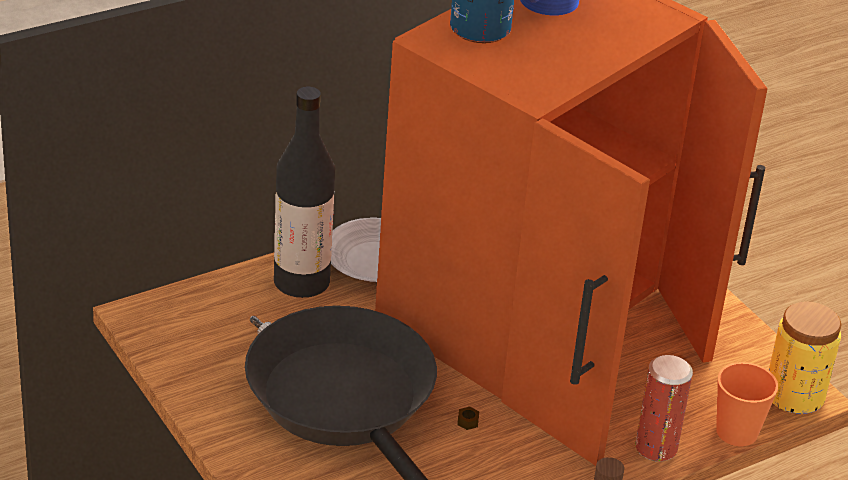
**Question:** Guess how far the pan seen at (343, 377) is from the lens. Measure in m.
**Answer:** Measured from the camera, the pan seen at (343, 377) is 2.53 m away.

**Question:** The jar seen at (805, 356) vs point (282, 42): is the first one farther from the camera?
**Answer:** No

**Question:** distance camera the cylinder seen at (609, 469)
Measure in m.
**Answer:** Measured from the camera, the cylinder seen at (609, 469) is 2.41 m away.

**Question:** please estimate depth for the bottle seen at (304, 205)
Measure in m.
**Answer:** Seen from the camera, the bottle seen at (304, 205) lies at a depth of 2.57 m.

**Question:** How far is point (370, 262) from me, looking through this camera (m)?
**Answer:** Relative to the camera, point (370, 262) sits at a depth of 2.72 m.

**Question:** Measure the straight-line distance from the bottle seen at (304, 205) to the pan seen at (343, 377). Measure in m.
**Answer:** The straight-line distance between the bottle seen at (304, 205) and the pan seen at (343, 377) is 0.23 m.

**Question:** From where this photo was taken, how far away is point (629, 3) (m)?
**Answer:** As far as I can tell, point (629, 3) is 2.48 m from the camera.

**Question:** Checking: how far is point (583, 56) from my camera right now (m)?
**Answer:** The distance between the camera and point (583, 56) comes out to 2.38 m.

